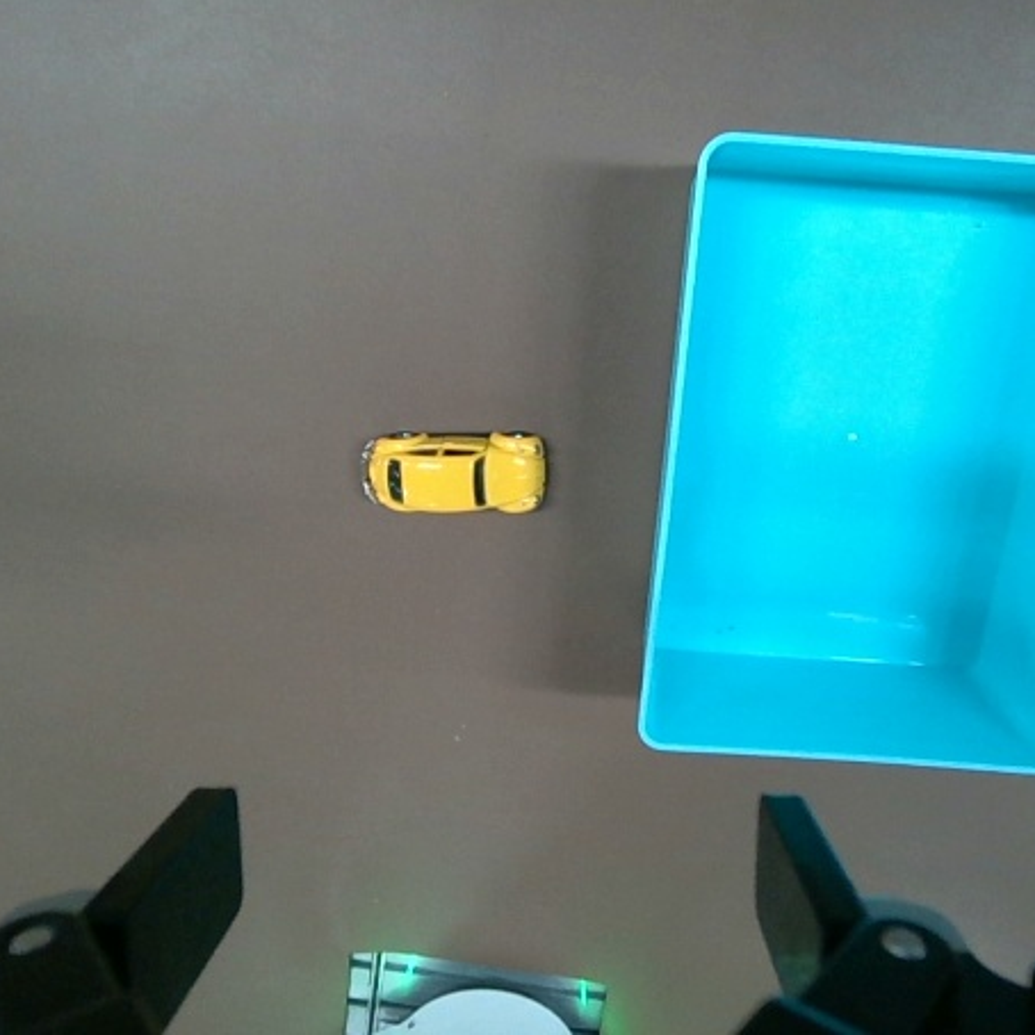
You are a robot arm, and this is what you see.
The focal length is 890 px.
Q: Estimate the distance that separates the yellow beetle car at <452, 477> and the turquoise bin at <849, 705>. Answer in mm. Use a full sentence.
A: The distance from the yellow beetle car at <452, 477> to the turquoise bin at <849, 705> is 272 mm.
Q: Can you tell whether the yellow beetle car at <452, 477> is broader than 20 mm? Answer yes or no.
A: yes
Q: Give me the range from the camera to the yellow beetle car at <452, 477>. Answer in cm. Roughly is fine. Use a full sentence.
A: Looking through the camera, the yellow beetle car at <452, 477> is about 51 cm away.
